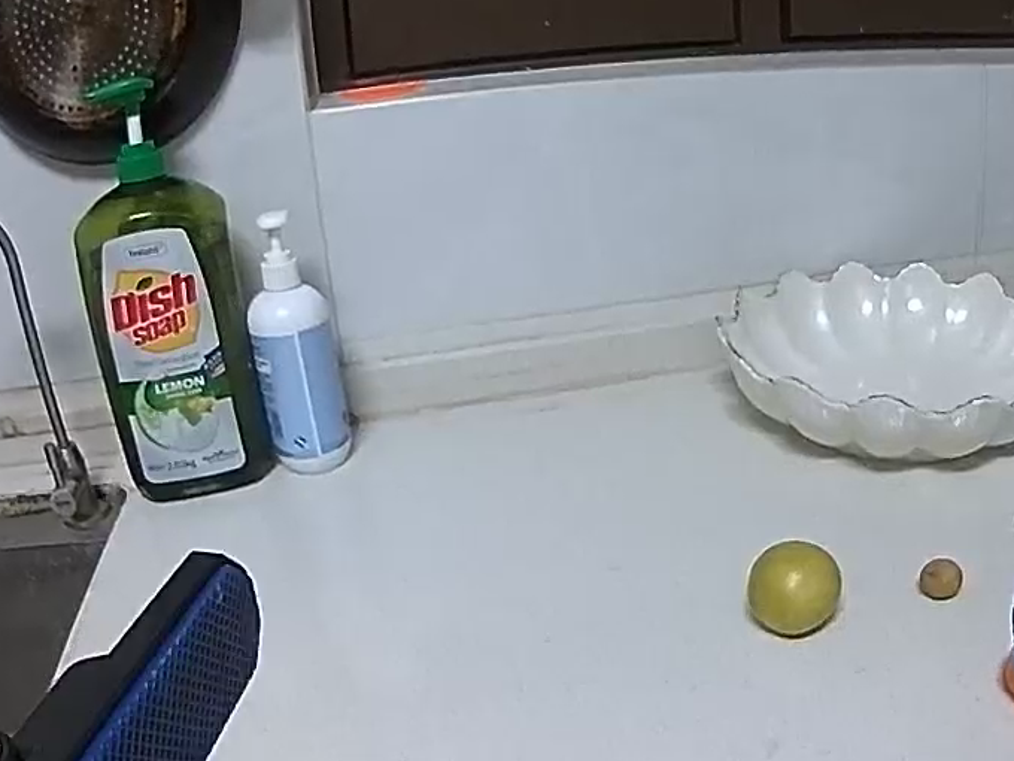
**Question:** Which side, right or left, should the arm veer to deliberately nudge the white scalloped bowl seen at column 914, row 364?
**Answer:** right

**Question:** After the wrist spins the camera half a turn around its viewing axis, where would the green bottle seen at column 152, row 243 be relative to the yellow-green round fruit seen at column 791, row 587: left or right?
**Answer:** right

**Question:** Claim one: the yellow-green round fruit seen at column 791, row 587 sits left of the green bottle seen at column 152, row 243. Claim two: the yellow-green round fruit seen at column 791, row 587 sits right of the green bottle seen at column 152, row 243. Which claim is true, the second claim or the first claim?
**Answer:** the second claim

